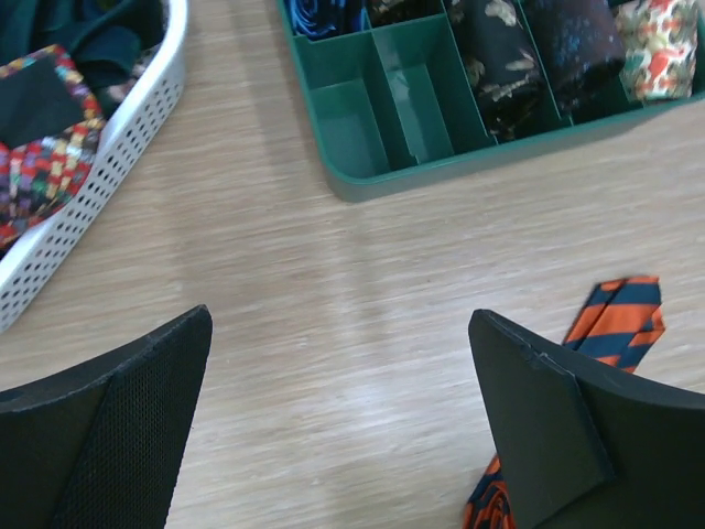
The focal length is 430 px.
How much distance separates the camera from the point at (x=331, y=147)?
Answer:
It's 0.373 m away.
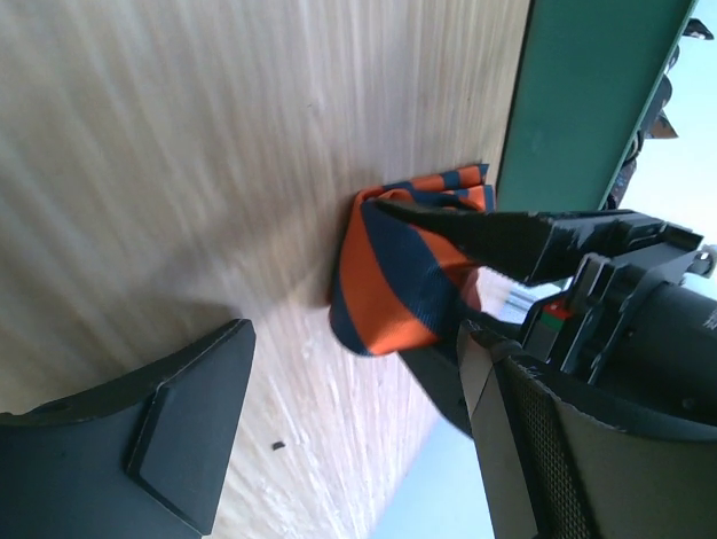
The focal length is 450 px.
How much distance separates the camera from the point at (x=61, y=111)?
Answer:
It's 0.078 m away.
